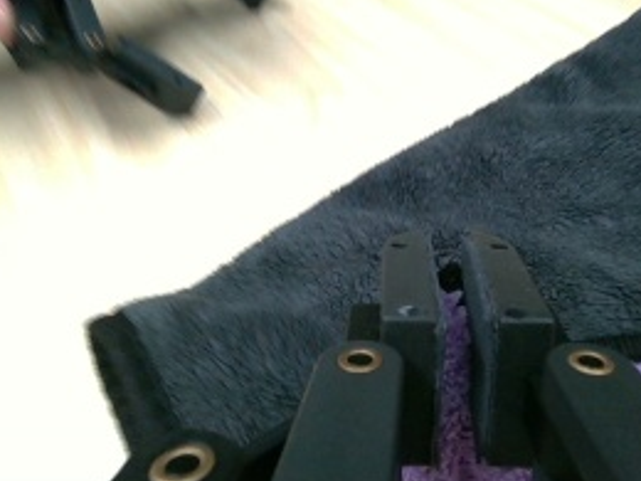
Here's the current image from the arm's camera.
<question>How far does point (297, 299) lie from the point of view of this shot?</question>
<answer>16.9cm</answer>
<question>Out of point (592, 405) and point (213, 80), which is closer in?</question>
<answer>point (592, 405)</answer>
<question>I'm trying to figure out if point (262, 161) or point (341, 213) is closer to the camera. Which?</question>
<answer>point (341, 213)</answer>
